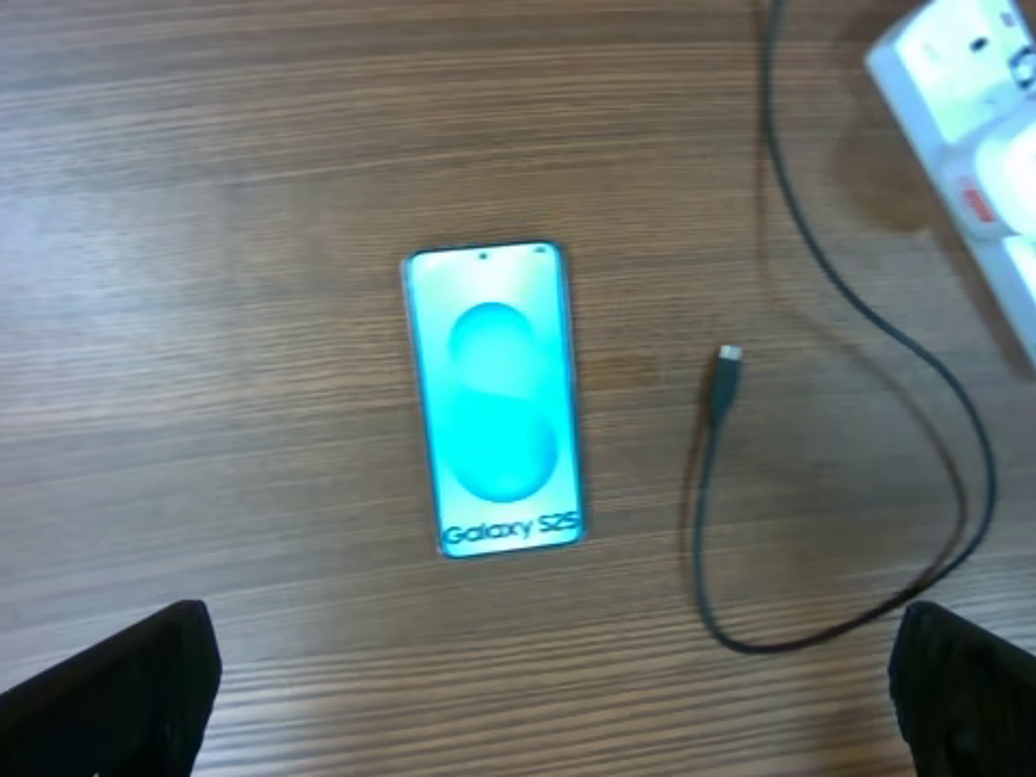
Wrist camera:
Prompt: What's the end-to-end length of the phone at pixel (486, 290) (inches)?
Response: 5.7

Prompt: What would you say the width of the phone at pixel (486, 290) is (inches)?
Response: 2.7

